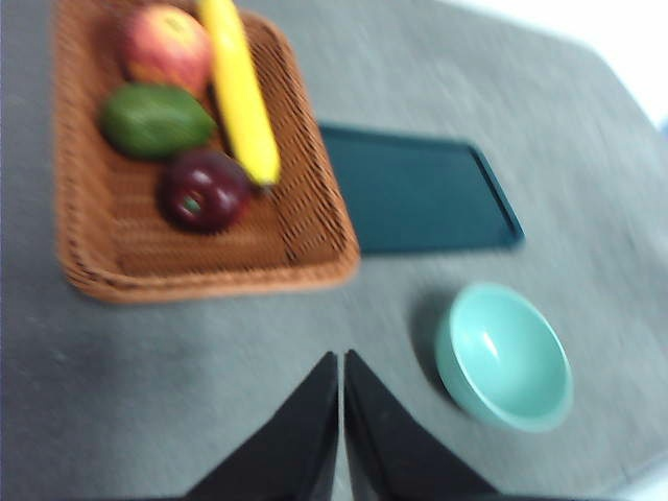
Input: What's the z-distance of the avocado located at x=158, y=119 from the camera? Answer in inches. A rough figure will do.
Output: 14 inches
Input: what is the distance from camera to the spot at x=481, y=463 minus the distance to the basket located at x=105, y=252
Answer in inches. A rough figure will do.
Output: 3 inches
Input: What's farther from the viewpoint: the spot at x=73, y=215 or the spot at x=488, y=151?
Output: the spot at x=488, y=151
Input: Let me check the distance from the avocado located at x=158, y=119 to the table located at x=158, y=356. Answer in inches. A rough figure will do.
Output: 7 inches
Input: Distance between the spot at x=198, y=259 and the spot at x=115, y=164 please
Answer in inches. A rough figure will do.
Output: 4 inches
Input: Camera distance of the table located at x=158, y=356? Answer in inches. A rough figure will do.
Output: 12 inches
